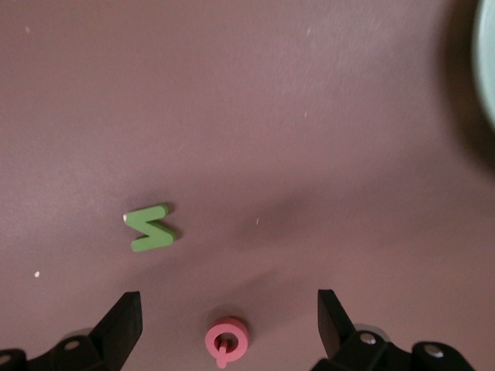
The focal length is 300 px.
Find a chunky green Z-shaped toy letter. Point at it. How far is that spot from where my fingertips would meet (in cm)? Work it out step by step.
Where the fingertips would meet: at (229, 295), depth ≈ 16.4 cm
Chunky green Z-shaped toy letter: at (158, 236), depth ≈ 21.3 cm
Forward = object depth − fingertip depth = 21.3 − 16.4 = 4.9 cm
Right of the fingertips ≈ -5.3 cm
Down from the fingertips ≈ -2.5 cm
Total distance = √(forward² + right² + down²) = √(4.9² + (-5.3)² + (-2.5)²) = 7.6 cm
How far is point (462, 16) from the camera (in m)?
0.18
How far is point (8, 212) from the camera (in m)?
0.22
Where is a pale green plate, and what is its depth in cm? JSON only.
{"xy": [480, 52], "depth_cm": 16.4}
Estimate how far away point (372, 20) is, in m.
0.19
